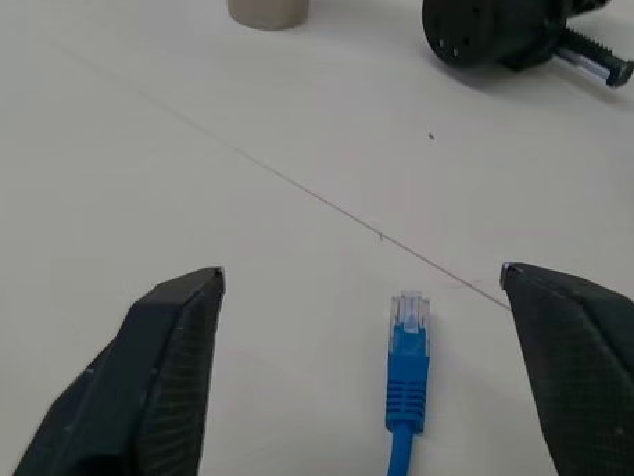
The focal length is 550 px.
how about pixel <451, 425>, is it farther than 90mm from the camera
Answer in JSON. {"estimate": true}
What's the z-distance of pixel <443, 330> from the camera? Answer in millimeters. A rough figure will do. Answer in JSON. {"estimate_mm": 183}
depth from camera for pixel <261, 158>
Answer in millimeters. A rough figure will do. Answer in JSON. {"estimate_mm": 245}
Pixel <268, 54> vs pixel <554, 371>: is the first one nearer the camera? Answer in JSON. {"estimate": false}
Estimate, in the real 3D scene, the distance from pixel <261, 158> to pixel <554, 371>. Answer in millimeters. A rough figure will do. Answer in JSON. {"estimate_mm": 182}
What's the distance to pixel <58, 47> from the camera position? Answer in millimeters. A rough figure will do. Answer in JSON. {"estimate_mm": 300}
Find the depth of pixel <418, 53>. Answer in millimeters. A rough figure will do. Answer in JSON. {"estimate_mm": 332}
